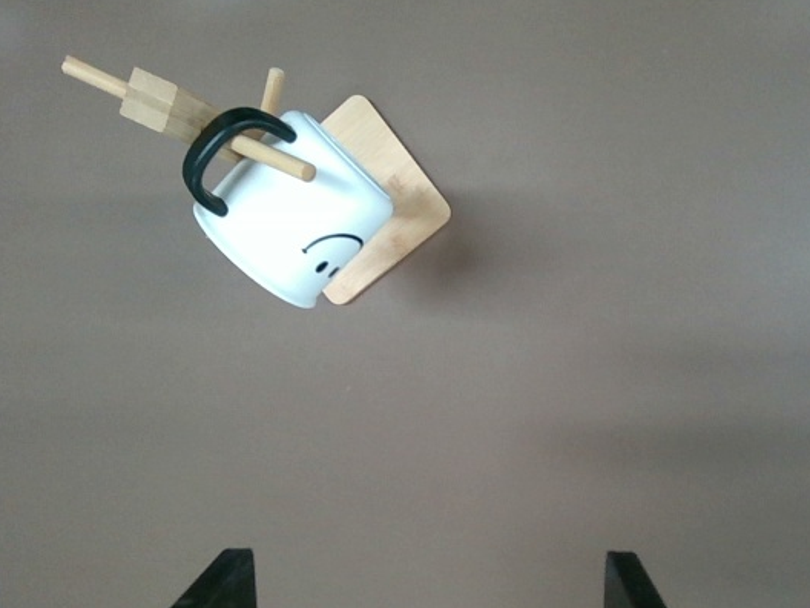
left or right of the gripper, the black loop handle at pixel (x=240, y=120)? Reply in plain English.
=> Compared with the jaws, the black loop handle at pixel (x=240, y=120) is off to the left.
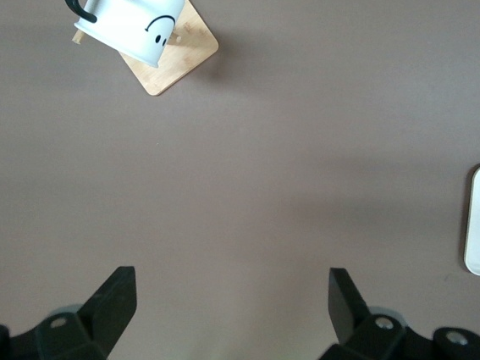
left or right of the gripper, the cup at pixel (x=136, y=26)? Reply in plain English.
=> Compared with the jaws, the cup at pixel (x=136, y=26) is off to the left.
